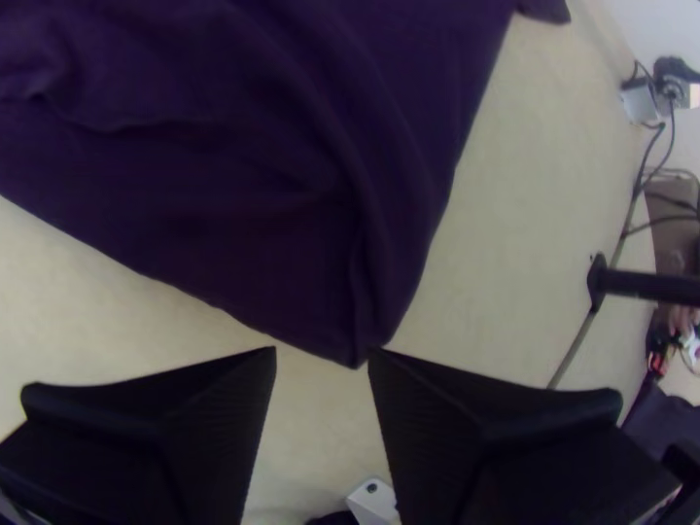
### Could you tell me how far apart the point at (59, 237) and the point at (378, 483) really are?
[A] 25.1 cm [B] 10.2 cm [C] 16.0 cm [D] 39.4 cm
A

### From where this photo was taken, how far away is the point at (59, 237)?
[A] 6.2 cm [B] 12.2 cm
B

### What's the depth of the point at (159, 153) in this frame?
[A] 13.8 cm [B] 27.4 cm
A

### Find the distance between the point at (378, 483) and the camera.
[A] 4.9 cm [B] 12.5 cm [C] 19.9 cm [D] 7.8 cm
C

### Please verify whether the lens is less than 7 cm from the point at (161, 280).
[A] Yes [B] No
B

### Length of the straight line joining the point at (161, 280) and the point at (59, 312)?
[A] 1.8 cm [B] 6.4 cm [C] 3.4 cm
B

